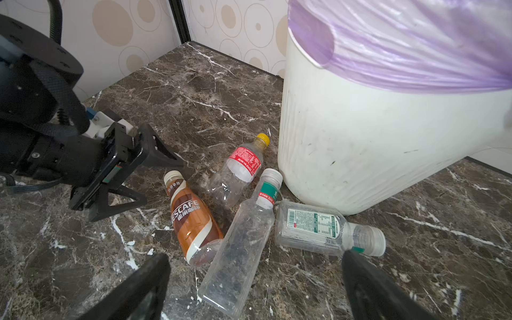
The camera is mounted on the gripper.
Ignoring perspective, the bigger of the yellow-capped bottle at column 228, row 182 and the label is the yellow-capped bottle.
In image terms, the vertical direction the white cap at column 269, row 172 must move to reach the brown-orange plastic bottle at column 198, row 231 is down.
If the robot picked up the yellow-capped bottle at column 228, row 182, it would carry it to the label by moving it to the right in the frame.
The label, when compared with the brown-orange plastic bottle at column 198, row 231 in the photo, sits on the right.
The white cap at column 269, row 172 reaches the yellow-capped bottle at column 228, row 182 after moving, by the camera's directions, 6.9 centimetres left, 1.4 centimetres down and 2.5 centimetres back.
